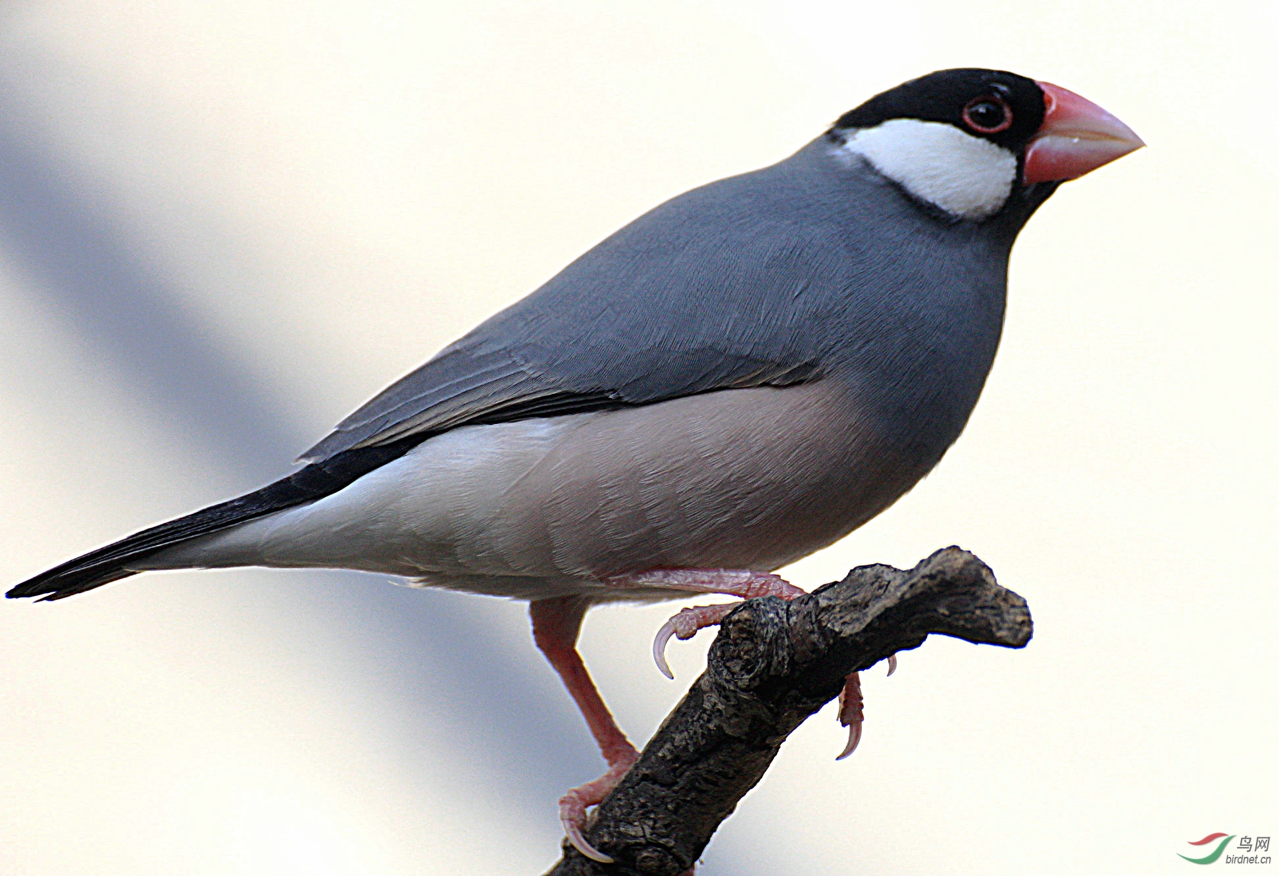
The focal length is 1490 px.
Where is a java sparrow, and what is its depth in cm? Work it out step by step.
Location: (683, 391)
Edge pixels: (16, 591), (1136, 138)
Apparent span = √((1136 − 16)² + (591 − 138)²) = 1208 px
Physical span ≈ 14.5 cm
Depth = focal length × physical span ÷ apparent span = 1490 × 14.5 ÷ 1208 = 17.9 cm
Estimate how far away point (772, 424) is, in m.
0.171
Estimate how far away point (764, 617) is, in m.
0.154
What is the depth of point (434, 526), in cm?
17.5
